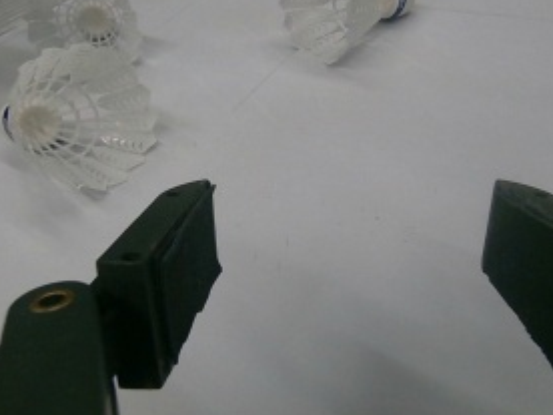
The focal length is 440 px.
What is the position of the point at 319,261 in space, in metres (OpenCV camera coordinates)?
(0.016, 0.019, 0.156)

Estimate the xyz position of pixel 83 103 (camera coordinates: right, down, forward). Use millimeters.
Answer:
(-89, -49, 210)

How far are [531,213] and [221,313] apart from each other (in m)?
0.104

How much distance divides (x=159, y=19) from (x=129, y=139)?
0.494 feet

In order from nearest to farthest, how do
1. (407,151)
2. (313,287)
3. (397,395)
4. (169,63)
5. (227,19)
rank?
1. (397,395)
2. (313,287)
3. (407,151)
4. (169,63)
5. (227,19)

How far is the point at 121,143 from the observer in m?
0.220

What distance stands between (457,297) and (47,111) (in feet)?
0.606

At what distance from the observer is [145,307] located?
2.77 inches

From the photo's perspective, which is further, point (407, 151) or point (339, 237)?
point (407, 151)

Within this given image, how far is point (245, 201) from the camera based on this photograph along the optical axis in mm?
183

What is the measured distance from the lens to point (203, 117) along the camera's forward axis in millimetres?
231

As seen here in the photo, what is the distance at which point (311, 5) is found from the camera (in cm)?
25.7

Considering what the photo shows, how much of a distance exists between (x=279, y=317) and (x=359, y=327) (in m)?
0.026

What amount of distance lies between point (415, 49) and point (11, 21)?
335 mm

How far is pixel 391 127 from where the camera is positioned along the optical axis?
0.649ft

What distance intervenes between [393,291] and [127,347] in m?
0.093

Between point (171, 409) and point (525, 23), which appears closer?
point (171, 409)

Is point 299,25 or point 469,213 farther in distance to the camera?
point 299,25

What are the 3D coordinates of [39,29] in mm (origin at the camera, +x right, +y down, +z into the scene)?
(-141, -107, 271)

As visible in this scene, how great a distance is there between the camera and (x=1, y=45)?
1.138 feet

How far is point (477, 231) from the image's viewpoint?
0.497 feet

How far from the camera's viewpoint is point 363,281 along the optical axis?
0.483 ft

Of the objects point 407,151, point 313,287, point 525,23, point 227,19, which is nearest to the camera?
point 313,287
